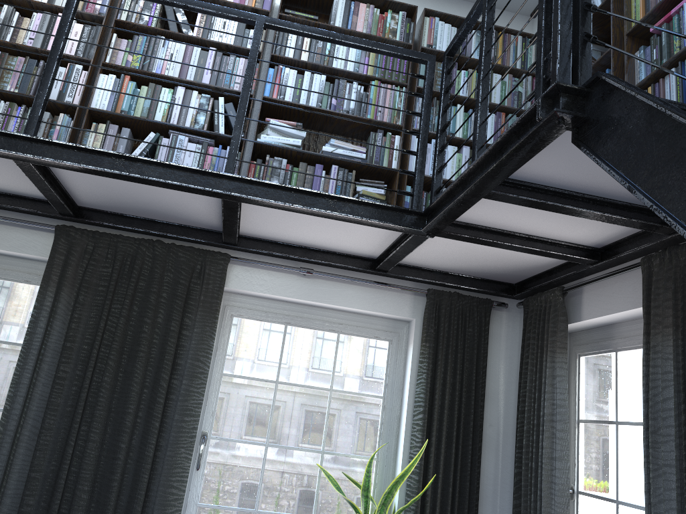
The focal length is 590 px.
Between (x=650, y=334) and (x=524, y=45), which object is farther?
(x=524, y=45)

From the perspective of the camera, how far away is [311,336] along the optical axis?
3.53 m

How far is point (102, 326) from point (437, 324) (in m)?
1.84

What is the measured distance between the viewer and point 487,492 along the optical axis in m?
3.32

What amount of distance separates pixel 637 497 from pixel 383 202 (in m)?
1.89

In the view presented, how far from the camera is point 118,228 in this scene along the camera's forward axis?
331cm

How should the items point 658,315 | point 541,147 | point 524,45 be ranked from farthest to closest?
point 524,45 → point 658,315 → point 541,147

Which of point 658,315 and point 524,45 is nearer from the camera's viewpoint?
point 658,315

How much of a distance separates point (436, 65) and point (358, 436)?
2306 millimetres

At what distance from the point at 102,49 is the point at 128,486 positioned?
2.39 meters

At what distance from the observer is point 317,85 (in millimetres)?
3538

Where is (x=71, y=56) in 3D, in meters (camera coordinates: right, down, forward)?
(-1.50, -0.97, 3.27)

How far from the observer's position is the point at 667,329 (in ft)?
7.25

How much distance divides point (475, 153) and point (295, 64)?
5.71ft

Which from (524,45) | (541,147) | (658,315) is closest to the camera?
(541,147)

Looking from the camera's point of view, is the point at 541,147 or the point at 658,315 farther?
the point at 658,315

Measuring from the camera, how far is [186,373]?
3082 millimetres

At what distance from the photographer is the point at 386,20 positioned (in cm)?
375

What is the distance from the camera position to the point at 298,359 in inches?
137

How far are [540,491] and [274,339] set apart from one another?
1612 millimetres

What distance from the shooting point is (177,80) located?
133 inches

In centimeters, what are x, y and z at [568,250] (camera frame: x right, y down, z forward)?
(106, 8, 279)

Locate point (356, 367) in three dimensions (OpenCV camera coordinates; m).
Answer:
(0.08, 0.80, 3.52)
